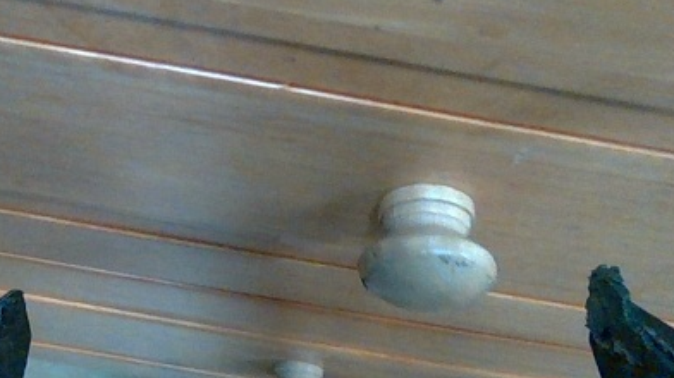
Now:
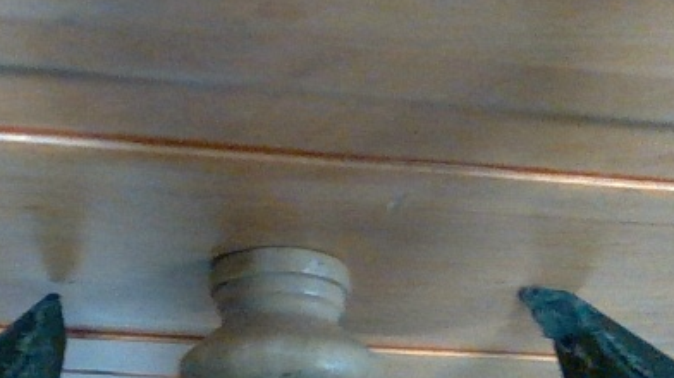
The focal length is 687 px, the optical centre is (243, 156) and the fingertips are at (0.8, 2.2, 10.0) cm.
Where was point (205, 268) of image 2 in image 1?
[378, 198]
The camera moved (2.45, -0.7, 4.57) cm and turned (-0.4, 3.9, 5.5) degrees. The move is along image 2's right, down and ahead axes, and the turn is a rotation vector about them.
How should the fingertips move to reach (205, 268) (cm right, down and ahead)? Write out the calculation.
In image 1: (378, 198)
Lens distortion: small
Corrected for the turn = (378, 198) rotated by (0.4, -3.9, -5.5) degrees = (333, 182)
Shift in x = 333 - 205 = 128 px
Pixels from centre = 333 - 243 = 90 px
Depth = (focal length * move right - pixels from centre * move ahead) / shift = (687 * 2.45 - 90 * 4.57) / 128 = (1683.15 - 411.3) / 128 = 1271.85 / 128 = 9.9 cm
Right of the camera = (x - centre x) * depth / focal length = (205 - 243) * 9.9 / 687 = -0.5 cm
Down from the camera = (y - centre y) * depth / focal length = (268 - 156) * 9.9 / 687 = 1.6 cm
From the fingertips = (right, down, depth) - fingertips = (-0.5, 1.6, 9.9) - (0.8, 2.2, 10.0) = (-1.3, -0.6, -0.1) cm
Between the fingers? yes
